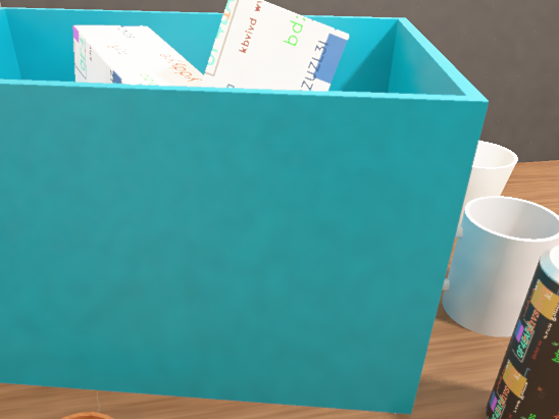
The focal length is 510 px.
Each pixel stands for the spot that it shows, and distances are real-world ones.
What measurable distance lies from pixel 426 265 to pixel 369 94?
0.104m

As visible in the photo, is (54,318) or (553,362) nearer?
(553,362)

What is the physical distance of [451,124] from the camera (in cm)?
25.1

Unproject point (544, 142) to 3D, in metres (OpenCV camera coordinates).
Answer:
(0.582, -0.146, 1.146)

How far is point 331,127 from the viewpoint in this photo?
256mm

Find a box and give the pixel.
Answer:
[271, 48]

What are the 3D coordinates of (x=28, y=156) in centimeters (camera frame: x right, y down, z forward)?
(-13.6, -2.8, 27.3)

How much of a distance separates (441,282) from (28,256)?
24.8 cm

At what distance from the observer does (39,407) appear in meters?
0.343

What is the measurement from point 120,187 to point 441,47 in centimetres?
86.7

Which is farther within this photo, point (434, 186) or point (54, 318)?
point (54, 318)

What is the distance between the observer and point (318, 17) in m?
0.471

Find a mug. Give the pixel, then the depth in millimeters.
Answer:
[497,261], 393 millimeters

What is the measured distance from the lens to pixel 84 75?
422 millimetres

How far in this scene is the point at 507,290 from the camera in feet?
1.313

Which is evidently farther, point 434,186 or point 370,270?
point 370,270

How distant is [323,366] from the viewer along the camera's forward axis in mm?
332

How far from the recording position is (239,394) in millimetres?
350
